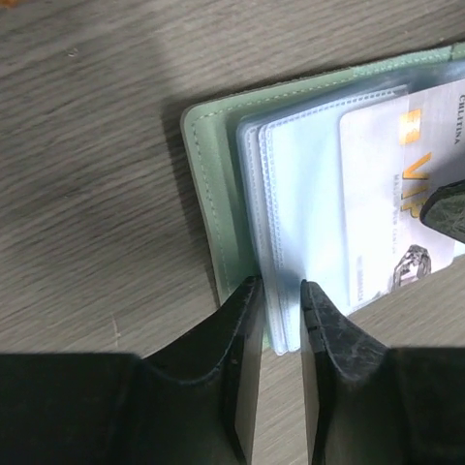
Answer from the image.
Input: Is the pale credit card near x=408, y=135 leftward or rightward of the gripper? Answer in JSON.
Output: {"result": "right"}
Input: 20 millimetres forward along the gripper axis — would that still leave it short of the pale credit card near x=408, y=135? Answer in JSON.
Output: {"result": true}
